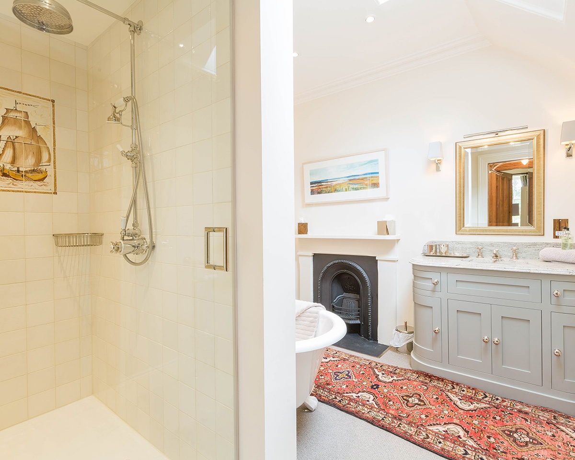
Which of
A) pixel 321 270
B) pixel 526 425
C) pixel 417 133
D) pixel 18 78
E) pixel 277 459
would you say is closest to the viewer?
pixel 277 459

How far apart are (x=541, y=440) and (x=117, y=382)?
2.35 meters

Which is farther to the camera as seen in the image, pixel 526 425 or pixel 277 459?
pixel 526 425

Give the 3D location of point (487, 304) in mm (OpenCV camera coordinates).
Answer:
(1455, 540, 2201)

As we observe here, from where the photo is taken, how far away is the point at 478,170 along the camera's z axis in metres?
2.70

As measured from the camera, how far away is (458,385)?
2.28 metres

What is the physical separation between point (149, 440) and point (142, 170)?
4.07 feet

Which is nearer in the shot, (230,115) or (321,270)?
(230,115)

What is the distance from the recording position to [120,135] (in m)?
1.45

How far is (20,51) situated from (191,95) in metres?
0.85

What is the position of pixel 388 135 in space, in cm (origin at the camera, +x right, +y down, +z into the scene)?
(106, -99, 317)

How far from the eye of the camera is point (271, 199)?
1.01 meters

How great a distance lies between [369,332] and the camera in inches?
128

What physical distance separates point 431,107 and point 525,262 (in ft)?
5.32

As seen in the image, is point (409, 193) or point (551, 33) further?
point (409, 193)

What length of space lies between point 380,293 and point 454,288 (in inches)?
37.1

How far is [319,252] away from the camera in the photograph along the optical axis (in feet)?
12.0

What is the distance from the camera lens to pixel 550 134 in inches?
94.0

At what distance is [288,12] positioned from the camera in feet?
3.50

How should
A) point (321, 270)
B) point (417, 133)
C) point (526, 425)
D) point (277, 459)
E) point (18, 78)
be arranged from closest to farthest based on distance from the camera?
point (277, 459), point (18, 78), point (526, 425), point (417, 133), point (321, 270)

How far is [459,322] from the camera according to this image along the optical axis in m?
2.31

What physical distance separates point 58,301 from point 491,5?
10.5 feet

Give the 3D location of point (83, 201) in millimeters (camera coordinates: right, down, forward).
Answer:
(-1042, -145, 1539)
